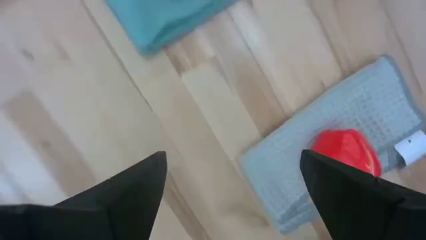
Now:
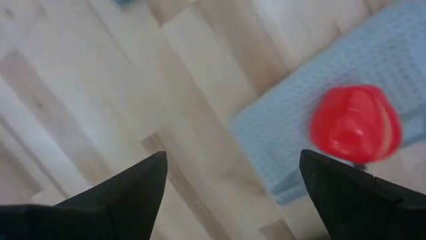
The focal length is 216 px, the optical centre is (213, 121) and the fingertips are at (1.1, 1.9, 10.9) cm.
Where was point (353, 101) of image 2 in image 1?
[341, 141]
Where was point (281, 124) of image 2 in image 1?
[285, 160]
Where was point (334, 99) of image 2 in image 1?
[326, 140]
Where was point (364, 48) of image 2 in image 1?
[344, 100]
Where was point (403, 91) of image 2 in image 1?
[373, 134]
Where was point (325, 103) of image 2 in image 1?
[319, 143]
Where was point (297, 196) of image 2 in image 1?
[300, 224]
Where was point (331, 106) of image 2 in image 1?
[324, 145]
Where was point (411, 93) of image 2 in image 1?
[379, 135]
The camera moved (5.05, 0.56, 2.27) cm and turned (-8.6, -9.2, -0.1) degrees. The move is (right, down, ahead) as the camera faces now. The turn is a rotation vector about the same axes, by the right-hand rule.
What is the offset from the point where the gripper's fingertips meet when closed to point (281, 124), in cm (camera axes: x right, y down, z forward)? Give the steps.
In image 1: (285, 160)
Lens distortion: small
Corrected for the turn = (285, 160) rotated by (8.6, 9.2, 0.1) degrees = (325, 129)
Parallax in x = 325 - 281 = 44 px
Pixels from centre = 325 - 213 = 112 px
Depth = (focal length * move right - pixels from centre * move ahead) / parallax = (216 * 5.05 - 112 * 2.27) / 44 = (1090.8 - 254.24) / 44 = 836.56 / 44 = 19.0 cm
Right of the camera = (x - centre x) * depth / focal length = (281 - 213) * 19.0 / 216 = 6.0 cm
Down from the camera = (y - centre y) * depth / focal length = (124 - 121) * 19.0 / 216 = 0.3 cm
From the fingertips = (right, down, depth) - fingertips = (6.0, 0.3, 19.0) - (1.1, 1.9, 10.9) = (4.9, -1.6, 8.1) cm
Between the fingers? no
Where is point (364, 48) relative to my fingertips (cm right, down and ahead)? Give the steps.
In image 1: (344, 100)
Lens distortion: small
Corrected for the turn = (344, 100) rotated by (8.6, 9.2, 0.1) degrees = (402, 62)
Parallax in x = 402 - 364 = 38 px
Pixels from centre = 402 - 213 = 189 px
Depth = (focal length * move right - pixels from centre * move ahead) / parallax = (216 * 5.05 - 189 * 2.27) / 38 = (1090.8 - 429.03) / 38 = 661.77 / 38 = 17.4 cm
Right of the camera: about 12.3 cm
Down from the camera: about -6.0 cm
From the fingertips = (right, down, depth) - fingertips = (12.3, -6.0, 17.4) - (1.1, 1.9, 10.9) = (11.2, -7.9, 6.5) cm
Between the fingers? no
